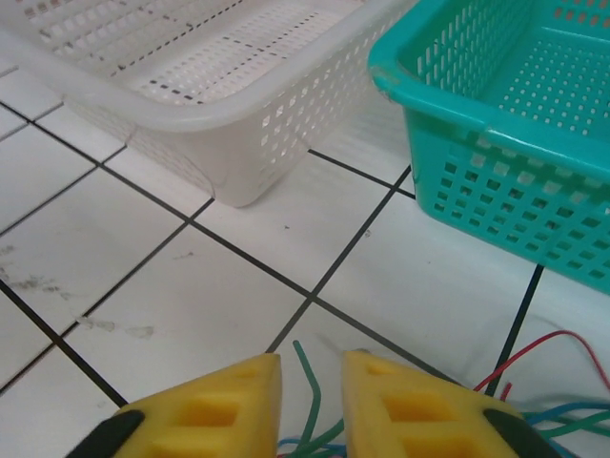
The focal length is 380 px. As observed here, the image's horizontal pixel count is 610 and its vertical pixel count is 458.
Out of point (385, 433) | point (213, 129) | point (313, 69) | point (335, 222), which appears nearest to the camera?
point (385, 433)

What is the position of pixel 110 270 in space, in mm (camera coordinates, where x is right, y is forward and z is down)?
(-119, 230, 23)

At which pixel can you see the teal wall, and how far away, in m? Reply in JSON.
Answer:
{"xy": [496, 191], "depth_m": 0.180}

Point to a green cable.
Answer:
(305,368)

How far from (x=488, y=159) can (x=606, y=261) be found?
0.267 ft

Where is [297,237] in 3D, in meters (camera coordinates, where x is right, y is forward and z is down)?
(-0.004, 0.239, 0.003)

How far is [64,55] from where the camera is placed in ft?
1.018

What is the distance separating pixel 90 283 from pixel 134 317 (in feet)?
0.131

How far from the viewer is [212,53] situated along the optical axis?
0.374 meters

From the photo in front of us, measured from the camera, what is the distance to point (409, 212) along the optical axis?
246mm

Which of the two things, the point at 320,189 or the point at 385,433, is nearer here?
the point at 385,433

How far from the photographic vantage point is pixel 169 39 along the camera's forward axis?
1.214 feet

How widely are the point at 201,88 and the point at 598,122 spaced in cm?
32.6

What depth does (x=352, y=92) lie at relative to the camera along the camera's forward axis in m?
0.267

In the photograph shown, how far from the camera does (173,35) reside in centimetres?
37.3

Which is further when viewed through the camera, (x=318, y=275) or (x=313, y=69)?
(x=318, y=275)

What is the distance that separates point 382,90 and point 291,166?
0.116 m

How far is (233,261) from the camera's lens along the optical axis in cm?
23.0

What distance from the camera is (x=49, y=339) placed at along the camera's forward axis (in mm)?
204
